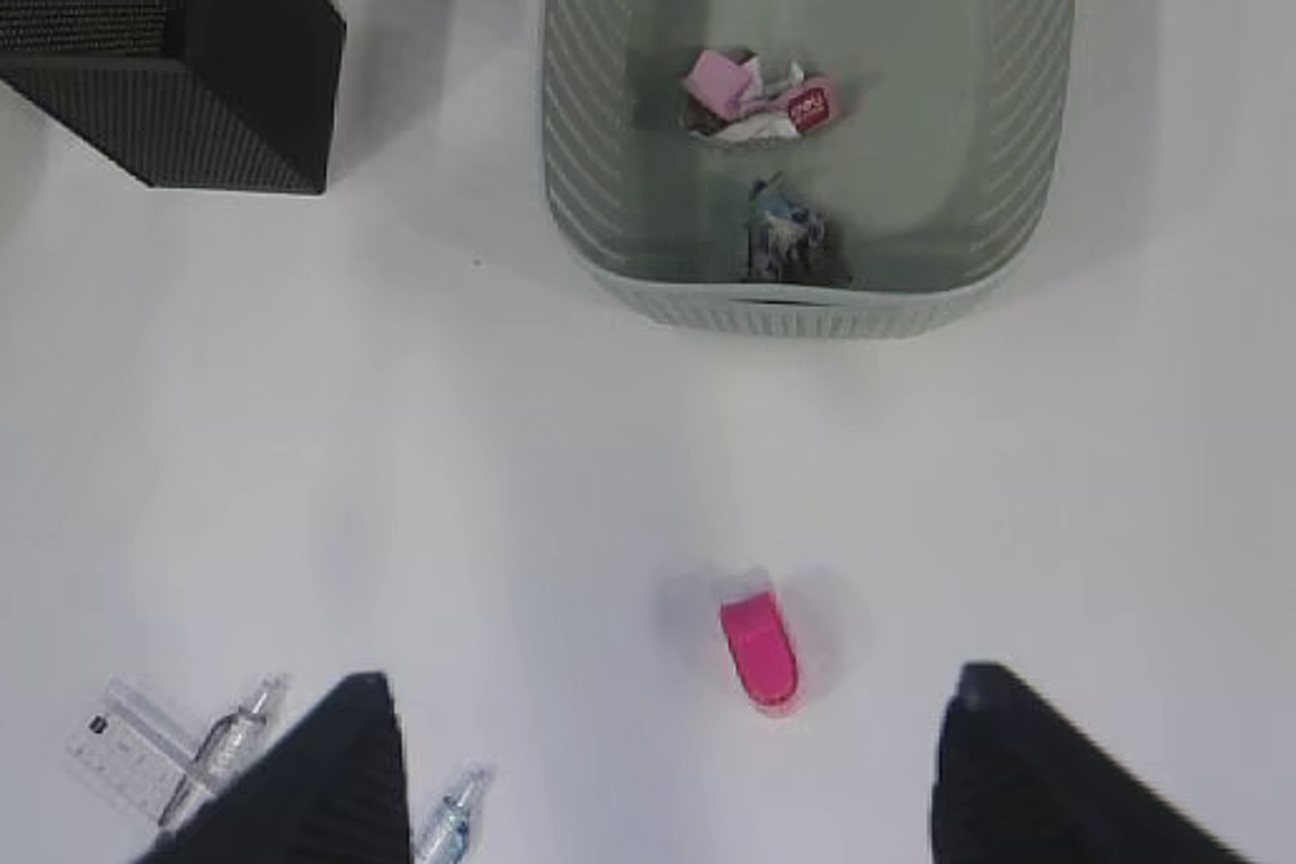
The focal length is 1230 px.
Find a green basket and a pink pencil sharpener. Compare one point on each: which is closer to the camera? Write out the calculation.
Green basket: pixel (596, 192), depth: about 42.7 cm
Pink pencil sharpener: pixel (762, 651), depth: about 38.8 cm
Compare the depths: 38.8 < 42.7
Answer: pink pencil sharpener
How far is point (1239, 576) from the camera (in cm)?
40.7
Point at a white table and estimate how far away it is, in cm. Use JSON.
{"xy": [1272, 521], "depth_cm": 40.9}
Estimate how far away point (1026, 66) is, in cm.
40.0
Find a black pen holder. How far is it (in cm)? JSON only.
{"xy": [154, 28], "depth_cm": 47.2}
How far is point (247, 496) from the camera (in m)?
0.452
